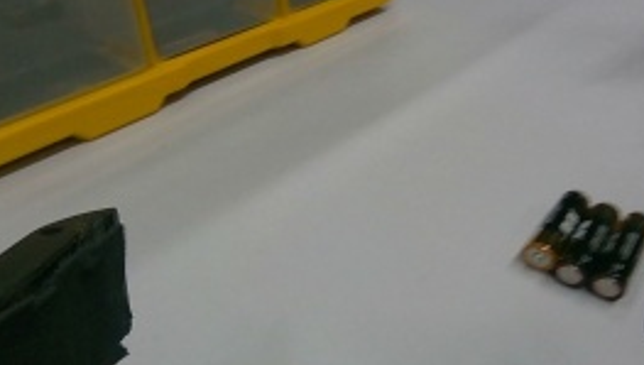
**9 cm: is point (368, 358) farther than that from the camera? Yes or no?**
Yes.

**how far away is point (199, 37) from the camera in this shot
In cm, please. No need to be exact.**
Approximately 38 cm.

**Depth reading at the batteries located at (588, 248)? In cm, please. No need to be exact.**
Approximately 21 cm.

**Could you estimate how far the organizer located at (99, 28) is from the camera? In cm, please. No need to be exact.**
Approximately 32 cm.

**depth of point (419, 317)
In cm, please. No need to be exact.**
Approximately 21 cm.

